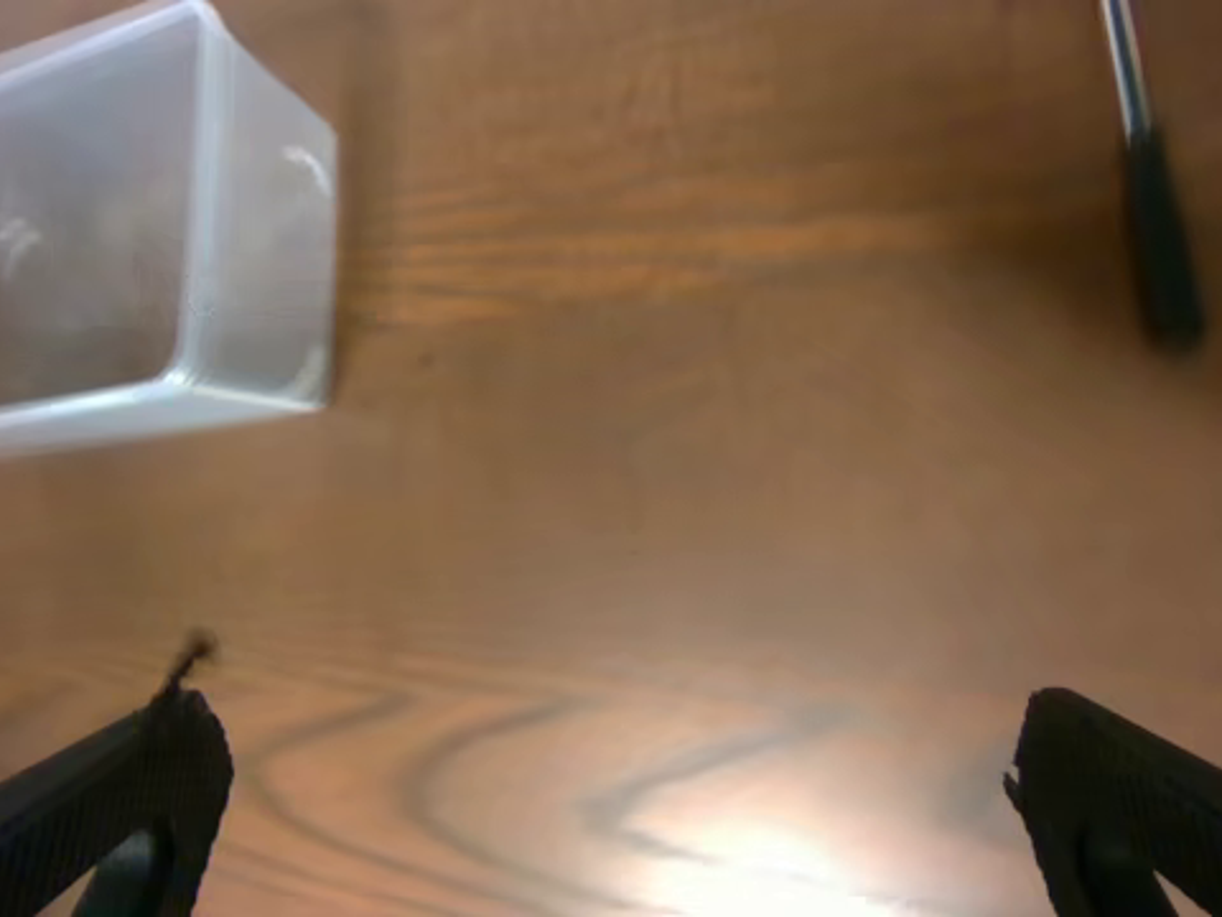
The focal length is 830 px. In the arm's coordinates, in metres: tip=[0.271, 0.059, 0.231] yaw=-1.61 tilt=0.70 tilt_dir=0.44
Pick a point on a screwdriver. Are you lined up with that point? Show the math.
Screwdriver: pixel (1157, 227)
Where the gripper would land if it went straight down: (844, 650)
Error right in the picture ≈ 0.115 m
Error up in the picture ≈ 0.150 m
Picture right, in the arm's axes = (cos(yaw), sin(yaw)) = (cos(-1.61), sin(-1.61)) = (-0.039, -0.999)
Picture up, in the arm's axes = (-sin(yaw), cos(yaw)) = (0.999, -0.039)
Move = error right × picture right + error up × picture up = 0.115 × (-0.039, -0.999) + 0.150 × (0.999, -0.039) = (0.145, -0.121) m
New position = tip + move = (0.271, 0.059) + (0.145, -0.121) = (0.416, -0.062) m
Distance to move = √(0.145² + (-0.121)²) = 0.189 m
Lined up (within 0.02 m)? 0.189 ≥ 0.02, so no
